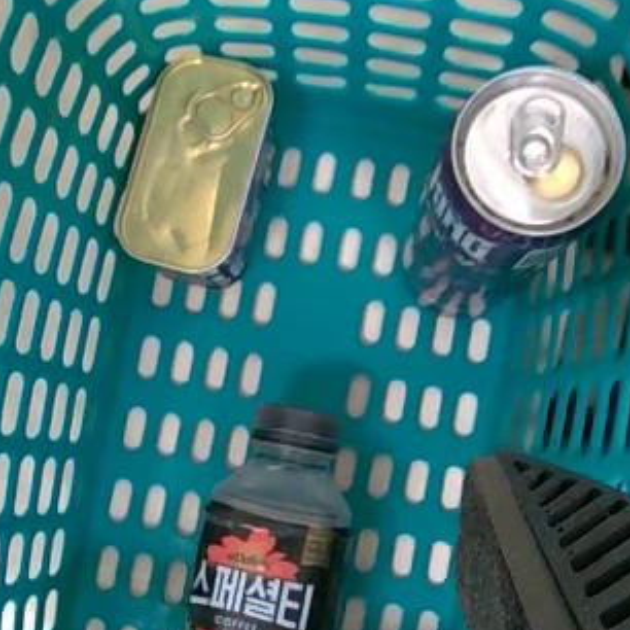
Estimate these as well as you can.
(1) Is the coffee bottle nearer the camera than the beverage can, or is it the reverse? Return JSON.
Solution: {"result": "beverage can"}
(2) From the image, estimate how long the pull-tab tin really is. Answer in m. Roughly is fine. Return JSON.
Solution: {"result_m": 0.10}
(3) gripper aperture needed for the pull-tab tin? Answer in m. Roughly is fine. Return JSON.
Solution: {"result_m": 0.06}
